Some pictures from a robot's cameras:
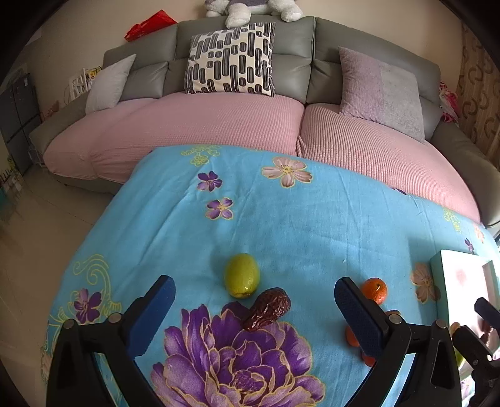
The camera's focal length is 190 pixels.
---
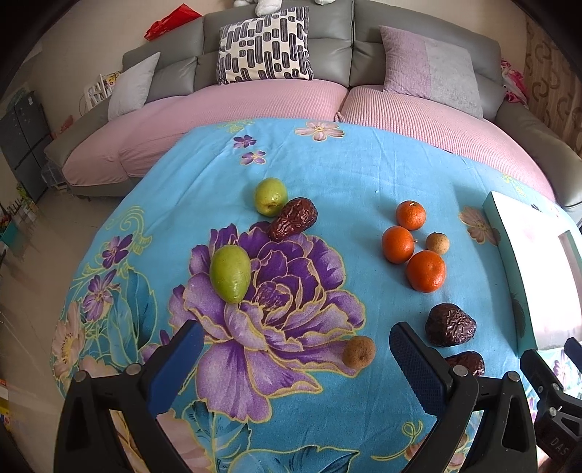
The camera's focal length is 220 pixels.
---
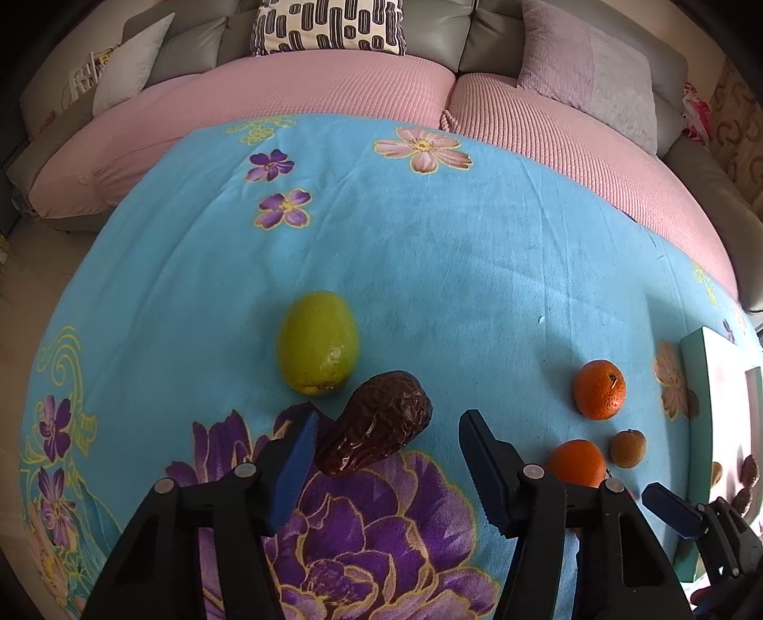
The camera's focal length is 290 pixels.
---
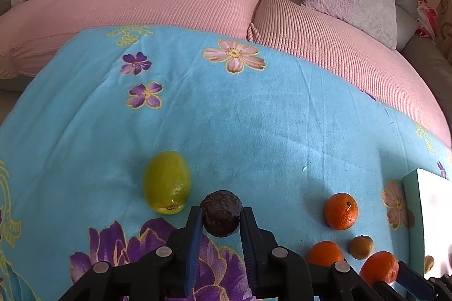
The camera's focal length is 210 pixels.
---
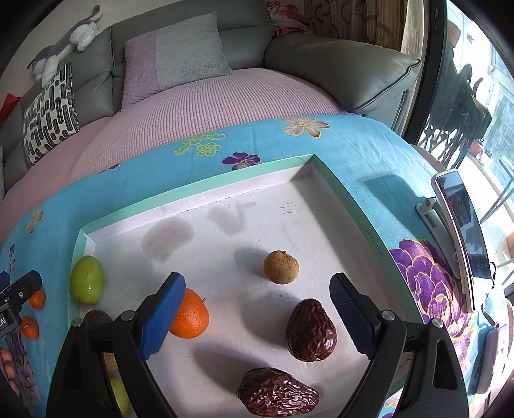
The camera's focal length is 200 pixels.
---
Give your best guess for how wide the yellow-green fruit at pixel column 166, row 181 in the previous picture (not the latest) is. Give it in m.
about 0.037 m
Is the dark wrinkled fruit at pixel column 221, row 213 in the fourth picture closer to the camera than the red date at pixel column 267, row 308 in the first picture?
yes
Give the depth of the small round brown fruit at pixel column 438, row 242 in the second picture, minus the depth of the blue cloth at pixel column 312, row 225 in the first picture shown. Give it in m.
-0.065 m
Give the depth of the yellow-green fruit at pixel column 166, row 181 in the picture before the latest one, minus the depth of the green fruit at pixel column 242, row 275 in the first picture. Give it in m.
-0.043 m
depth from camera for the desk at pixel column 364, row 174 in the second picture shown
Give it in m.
about 0.284 m
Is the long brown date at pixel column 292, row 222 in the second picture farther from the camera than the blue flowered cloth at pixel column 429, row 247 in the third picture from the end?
yes
